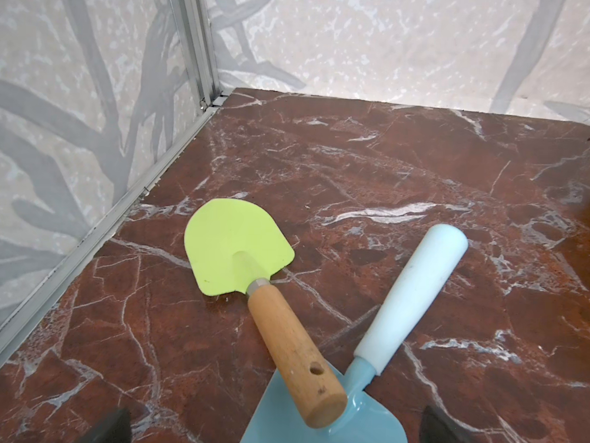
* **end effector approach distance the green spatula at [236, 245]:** 14 cm
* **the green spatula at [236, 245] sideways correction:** left: 3 cm
